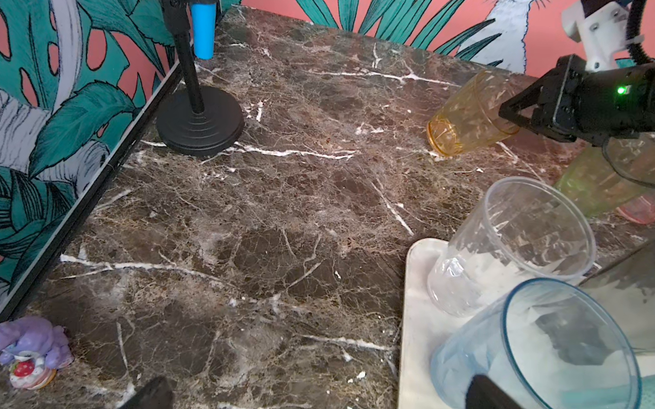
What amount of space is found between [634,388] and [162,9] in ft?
1.514

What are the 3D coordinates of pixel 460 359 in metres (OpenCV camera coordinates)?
(0.103, 0.113, 0.251)

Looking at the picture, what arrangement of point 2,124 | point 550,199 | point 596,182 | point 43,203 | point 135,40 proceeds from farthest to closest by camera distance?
point 135,40 > point 596,182 > point 43,203 > point 2,124 > point 550,199

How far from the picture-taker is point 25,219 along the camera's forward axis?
1.110ft

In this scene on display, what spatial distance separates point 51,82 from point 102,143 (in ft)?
0.353

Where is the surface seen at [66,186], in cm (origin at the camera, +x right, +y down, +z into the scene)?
(-32.4, -2.1, 38.5)

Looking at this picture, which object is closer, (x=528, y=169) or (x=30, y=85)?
(x=30, y=85)

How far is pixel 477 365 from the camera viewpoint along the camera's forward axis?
0.227 meters

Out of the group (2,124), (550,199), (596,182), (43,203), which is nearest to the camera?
(550,199)

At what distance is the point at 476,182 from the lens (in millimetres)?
455

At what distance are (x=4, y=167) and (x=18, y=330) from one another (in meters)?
0.174

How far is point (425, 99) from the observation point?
21.02 inches

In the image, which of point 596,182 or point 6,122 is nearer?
point 6,122

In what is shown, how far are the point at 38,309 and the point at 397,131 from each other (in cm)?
47.0

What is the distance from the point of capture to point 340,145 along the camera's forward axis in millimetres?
457

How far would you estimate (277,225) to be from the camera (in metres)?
0.376

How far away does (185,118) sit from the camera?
1.364 ft

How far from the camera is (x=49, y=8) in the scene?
31.4 centimetres

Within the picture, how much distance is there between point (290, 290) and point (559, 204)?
9.96 inches

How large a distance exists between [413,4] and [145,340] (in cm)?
61.5

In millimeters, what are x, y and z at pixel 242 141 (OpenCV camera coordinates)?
(-117, -80, 436)

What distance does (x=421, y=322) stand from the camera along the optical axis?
1.101 ft
